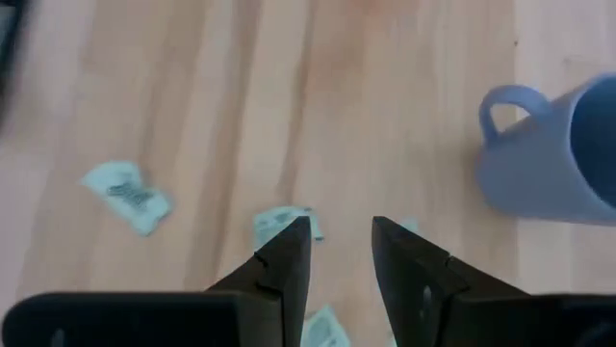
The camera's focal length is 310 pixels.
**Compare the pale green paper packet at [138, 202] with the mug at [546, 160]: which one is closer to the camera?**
The mug.

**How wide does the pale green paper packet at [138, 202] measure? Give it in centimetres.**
3.3 cm.

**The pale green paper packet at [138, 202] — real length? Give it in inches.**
2.2 in.

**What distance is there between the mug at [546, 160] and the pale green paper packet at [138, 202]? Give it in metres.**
0.271 m.

